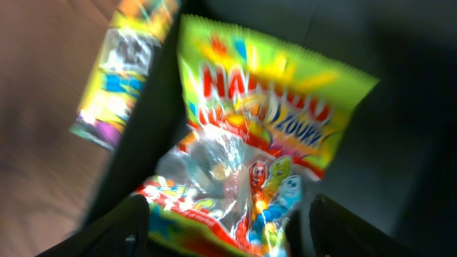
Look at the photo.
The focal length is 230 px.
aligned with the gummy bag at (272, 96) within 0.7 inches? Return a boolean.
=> false
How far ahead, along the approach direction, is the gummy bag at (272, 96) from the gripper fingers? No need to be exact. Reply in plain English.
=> Close to 3 inches.
